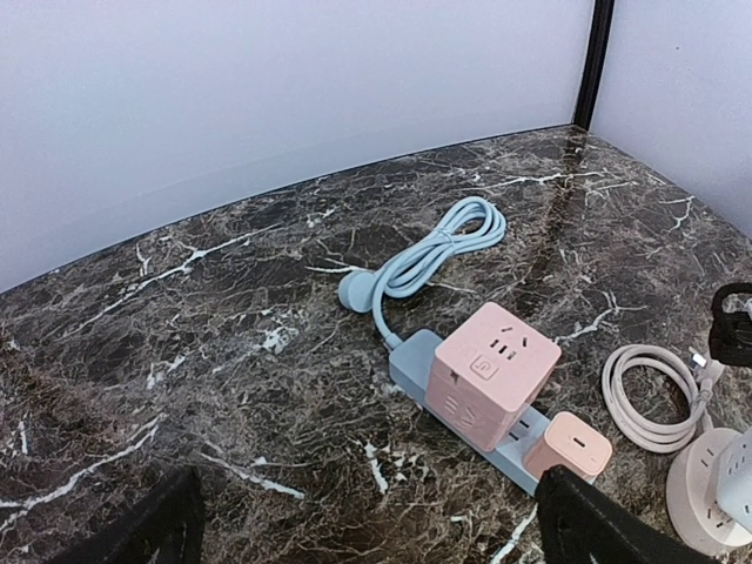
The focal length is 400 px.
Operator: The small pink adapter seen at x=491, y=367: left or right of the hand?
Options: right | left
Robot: right
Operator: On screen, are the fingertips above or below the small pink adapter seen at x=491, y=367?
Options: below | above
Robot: below
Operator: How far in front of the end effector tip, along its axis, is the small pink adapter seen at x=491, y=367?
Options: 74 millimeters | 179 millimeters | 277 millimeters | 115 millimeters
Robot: 115 millimeters
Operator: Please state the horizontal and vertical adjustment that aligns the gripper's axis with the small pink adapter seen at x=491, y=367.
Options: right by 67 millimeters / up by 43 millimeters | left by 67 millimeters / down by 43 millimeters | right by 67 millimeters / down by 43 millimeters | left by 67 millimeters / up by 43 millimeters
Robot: right by 67 millimeters / down by 43 millimeters
